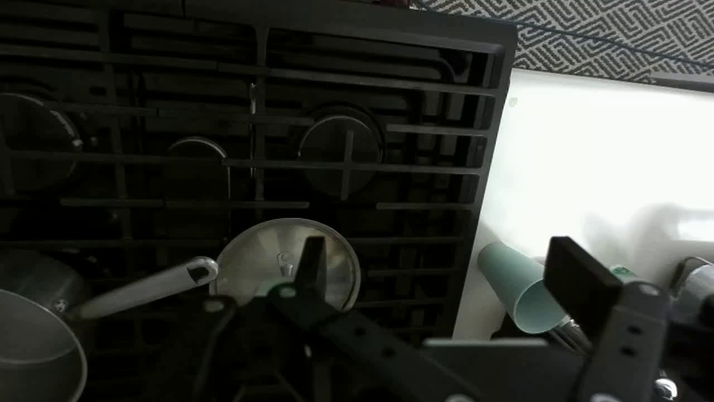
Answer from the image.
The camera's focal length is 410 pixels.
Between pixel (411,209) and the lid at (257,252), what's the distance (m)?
I'd say 0.205 m.
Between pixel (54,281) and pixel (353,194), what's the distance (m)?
I'd say 0.343 m.
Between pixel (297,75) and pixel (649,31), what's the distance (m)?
I'd say 1.780 m.
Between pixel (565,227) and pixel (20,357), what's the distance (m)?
I'd say 0.770 m.
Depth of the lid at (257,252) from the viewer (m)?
The lid at (257,252) sits about 0.511 m away.
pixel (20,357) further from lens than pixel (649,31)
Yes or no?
no
